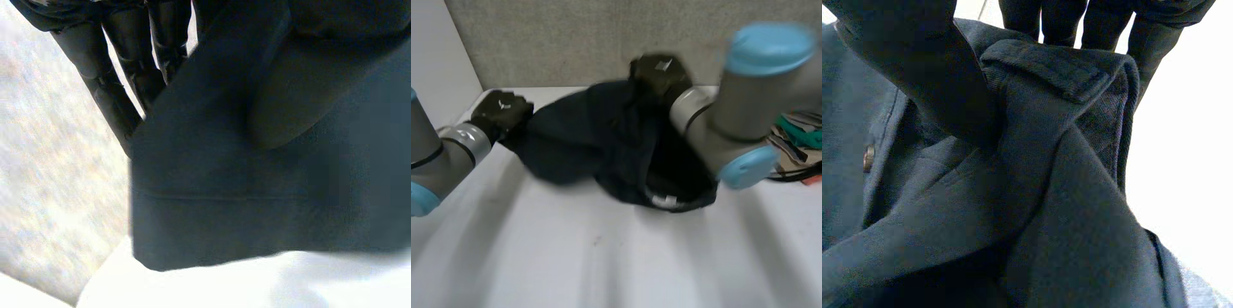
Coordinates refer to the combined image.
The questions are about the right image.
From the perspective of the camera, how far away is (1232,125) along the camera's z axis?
0.456 meters

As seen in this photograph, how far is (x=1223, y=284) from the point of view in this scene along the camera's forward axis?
1.509 ft

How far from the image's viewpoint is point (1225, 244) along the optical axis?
460mm

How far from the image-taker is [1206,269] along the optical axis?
18.59 inches
